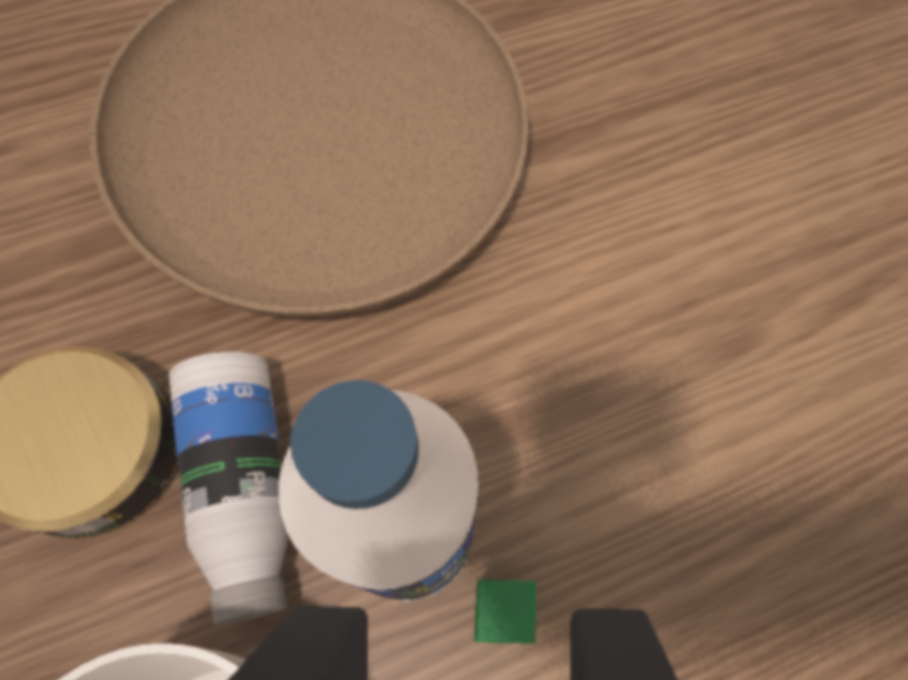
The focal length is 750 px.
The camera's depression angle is 69 deg.
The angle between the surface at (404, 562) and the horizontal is 65 deg.
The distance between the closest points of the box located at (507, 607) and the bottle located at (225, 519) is 8.3 cm.
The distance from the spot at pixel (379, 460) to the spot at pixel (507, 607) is 14.9 cm.
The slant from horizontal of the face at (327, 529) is 65 deg.
